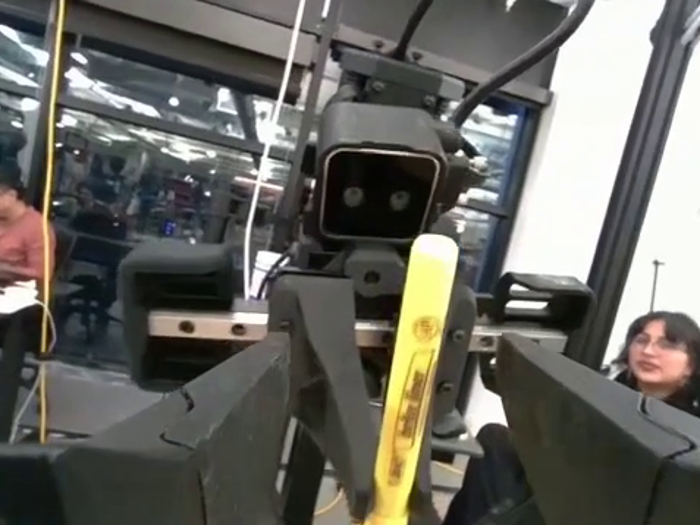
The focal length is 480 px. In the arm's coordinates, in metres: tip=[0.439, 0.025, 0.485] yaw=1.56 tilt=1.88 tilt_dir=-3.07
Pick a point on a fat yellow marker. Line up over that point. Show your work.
Fat yellow marker: at (433, 257)
Going straight down, the gripper lands at: (385, 351)
Offset right in the picture ≈ 0.005 m
Offset up in the picture ≈ -0.002 m
Picture right, in the arm's axes = (cos(yaw), sin(yaw)) = (cos(1.56), sin(1.56)) = (0.011, 1.000)
Picture up, in the arm's axes = (-sin(yaw), cos(yaw)) = (-1.000, 0.011)
Move = offset right * picture right + offset up * picture up = 0.005 * (0.011, 1.000) + (-0.002) * (-1.000, 0.011) = (0.002, 0.005) m
New position = tip + move = (0.439, 0.025) + (0.002, 0.005) = (0.441, 0.030) m
Distance to move = sqrt(0.002^2 + 0.005^2) = 0.005 m
Lined up to begin with (within 0.02 m)? 0.005 < 0.02, so yes
